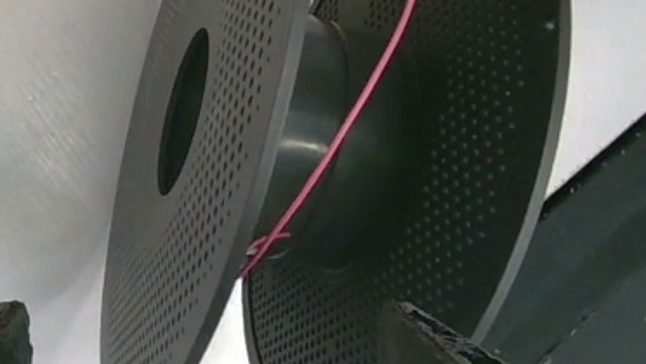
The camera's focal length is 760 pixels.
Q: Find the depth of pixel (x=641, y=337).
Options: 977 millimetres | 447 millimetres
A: 447 millimetres
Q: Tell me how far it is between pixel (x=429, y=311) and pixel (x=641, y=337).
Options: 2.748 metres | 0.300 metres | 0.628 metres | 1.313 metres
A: 0.300 metres
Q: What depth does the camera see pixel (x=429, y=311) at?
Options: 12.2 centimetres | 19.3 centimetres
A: 19.3 centimetres
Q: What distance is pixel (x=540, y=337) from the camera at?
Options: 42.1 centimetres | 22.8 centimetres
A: 42.1 centimetres
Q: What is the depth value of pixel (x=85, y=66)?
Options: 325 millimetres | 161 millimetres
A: 325 millimetres
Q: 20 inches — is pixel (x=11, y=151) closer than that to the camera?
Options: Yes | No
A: Yes
